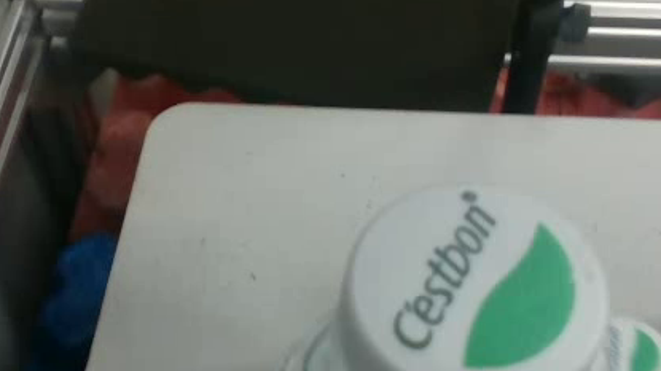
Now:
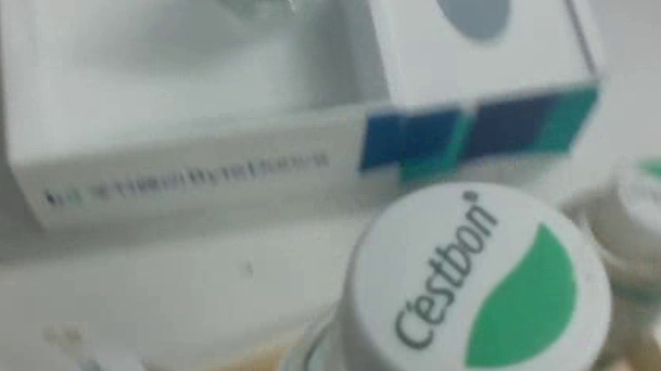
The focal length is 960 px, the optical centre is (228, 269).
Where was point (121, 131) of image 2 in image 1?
out of view
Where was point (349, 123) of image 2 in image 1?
out of view
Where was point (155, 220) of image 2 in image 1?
out of view
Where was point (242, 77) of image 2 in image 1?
out of view
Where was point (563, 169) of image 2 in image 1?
out of view
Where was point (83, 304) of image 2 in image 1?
out of view
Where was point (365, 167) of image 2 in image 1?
out of view
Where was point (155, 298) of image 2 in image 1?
out of view
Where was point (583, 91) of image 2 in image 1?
out of view
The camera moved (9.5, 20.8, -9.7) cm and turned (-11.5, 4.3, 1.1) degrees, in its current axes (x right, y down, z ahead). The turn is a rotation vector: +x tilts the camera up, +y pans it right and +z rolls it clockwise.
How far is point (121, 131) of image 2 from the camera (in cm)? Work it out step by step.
In image 1: out of view, so can't triangulate
Estimated depth ≈ 57.0 cm
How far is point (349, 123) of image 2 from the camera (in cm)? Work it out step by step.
In image 1: out of view, so can't triangulate
Estimated depth ≈ 48.4 cm
